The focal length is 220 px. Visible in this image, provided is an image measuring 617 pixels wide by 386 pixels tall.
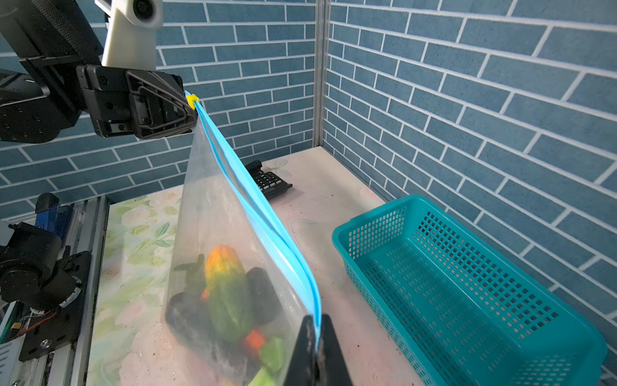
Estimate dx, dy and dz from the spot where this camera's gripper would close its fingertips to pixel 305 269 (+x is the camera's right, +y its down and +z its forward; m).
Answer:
(-0.003, -0.020, 0.010)

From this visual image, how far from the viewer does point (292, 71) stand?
73.2cm

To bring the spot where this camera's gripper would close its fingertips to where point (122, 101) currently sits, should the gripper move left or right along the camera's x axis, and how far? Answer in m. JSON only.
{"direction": "left", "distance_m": 0.194}

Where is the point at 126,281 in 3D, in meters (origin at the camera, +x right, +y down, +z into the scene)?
(-0.396, 0.156, 0.456)

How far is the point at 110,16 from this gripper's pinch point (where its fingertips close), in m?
0.300

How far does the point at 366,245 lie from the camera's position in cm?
49.5

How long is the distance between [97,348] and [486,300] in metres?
0.715

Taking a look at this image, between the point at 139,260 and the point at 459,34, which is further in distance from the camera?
the point at 139,260

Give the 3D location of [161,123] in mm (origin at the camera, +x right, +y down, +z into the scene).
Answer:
(-165, -80, 235)

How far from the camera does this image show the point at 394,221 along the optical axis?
1.695 feet

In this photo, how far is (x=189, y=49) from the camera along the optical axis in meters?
0.560

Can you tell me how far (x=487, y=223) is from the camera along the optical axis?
1.500 feet

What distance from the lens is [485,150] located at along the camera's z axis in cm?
42.0

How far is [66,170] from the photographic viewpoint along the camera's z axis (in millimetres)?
564

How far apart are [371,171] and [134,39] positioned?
62.9 cm

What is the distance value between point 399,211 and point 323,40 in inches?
22.80

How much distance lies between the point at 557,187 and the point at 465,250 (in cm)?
17.2

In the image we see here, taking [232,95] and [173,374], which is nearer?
[173,374]

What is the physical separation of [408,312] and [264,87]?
71.2 centimetres

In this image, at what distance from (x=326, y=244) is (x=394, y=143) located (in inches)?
12.74

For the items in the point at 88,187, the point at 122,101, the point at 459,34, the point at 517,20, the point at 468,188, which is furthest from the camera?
the point at 88,187

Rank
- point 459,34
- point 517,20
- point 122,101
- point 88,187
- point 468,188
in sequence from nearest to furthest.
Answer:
point 122,101
point 517,20
point 459,34
point 468,188
point 88,187

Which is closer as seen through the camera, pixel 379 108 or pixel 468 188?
pixel 468 188

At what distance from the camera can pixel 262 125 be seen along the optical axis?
0.779 meters

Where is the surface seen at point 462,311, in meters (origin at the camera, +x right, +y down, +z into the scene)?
(0.295, 0.202, 0.431)

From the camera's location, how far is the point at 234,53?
618 millimetres

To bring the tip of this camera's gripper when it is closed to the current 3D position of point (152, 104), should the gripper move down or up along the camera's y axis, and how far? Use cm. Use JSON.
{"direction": "up", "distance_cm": 14.6}
